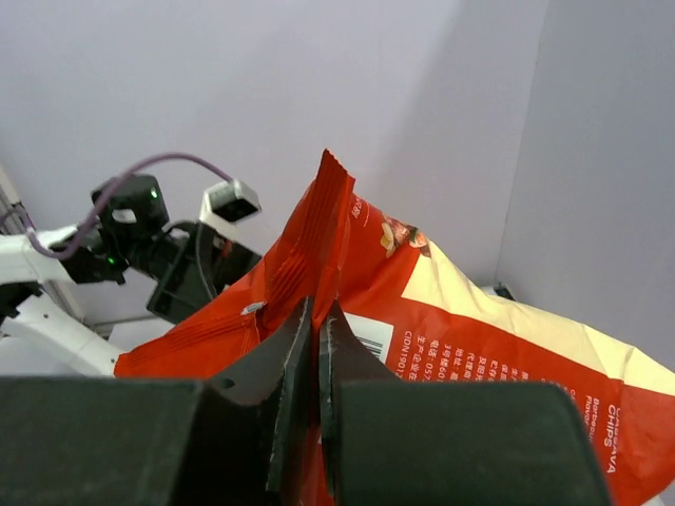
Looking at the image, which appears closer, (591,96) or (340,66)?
(591,96)

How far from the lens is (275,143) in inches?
31.98

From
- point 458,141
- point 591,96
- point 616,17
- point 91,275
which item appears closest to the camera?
point 91,275

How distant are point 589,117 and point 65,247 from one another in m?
0.79

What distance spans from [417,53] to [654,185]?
0.44 meters

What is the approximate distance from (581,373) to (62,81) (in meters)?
0.86

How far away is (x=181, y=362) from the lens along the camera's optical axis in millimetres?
179

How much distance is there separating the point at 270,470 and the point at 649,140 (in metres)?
0.69

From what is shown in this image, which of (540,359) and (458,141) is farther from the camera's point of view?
(458,141)

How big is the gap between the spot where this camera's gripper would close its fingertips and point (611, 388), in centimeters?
15.2

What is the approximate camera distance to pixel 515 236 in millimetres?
954

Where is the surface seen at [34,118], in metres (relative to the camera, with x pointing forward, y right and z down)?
(0.736, -0.547, -0.254)

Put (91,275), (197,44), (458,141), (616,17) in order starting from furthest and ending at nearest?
(458,141) → (197,44) → (616,17) → (91,275)

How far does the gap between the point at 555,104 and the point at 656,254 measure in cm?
32.5

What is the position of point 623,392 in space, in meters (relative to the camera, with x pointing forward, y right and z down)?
(0.196, 0.137, 0.064)

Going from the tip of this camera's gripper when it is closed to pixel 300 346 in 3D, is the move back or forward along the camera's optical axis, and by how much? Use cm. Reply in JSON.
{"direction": "back", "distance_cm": 5.4}

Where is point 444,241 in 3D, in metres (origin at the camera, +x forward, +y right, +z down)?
(0.993, 0.256, -0.042)

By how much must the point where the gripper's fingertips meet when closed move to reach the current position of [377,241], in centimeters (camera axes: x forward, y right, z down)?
(4.9, 2.5, -2.5)

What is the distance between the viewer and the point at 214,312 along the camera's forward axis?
183 millimetres

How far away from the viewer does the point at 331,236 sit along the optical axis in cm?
14.5

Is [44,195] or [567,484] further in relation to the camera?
[44,195]

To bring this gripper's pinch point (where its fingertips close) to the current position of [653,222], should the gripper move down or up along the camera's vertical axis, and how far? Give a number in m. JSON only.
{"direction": "up", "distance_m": 0.068}

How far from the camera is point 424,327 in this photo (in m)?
0.19

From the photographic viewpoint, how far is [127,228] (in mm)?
453

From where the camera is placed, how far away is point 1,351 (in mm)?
919

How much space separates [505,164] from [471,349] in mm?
808

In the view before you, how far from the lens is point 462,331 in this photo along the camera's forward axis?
19.1 centimetres
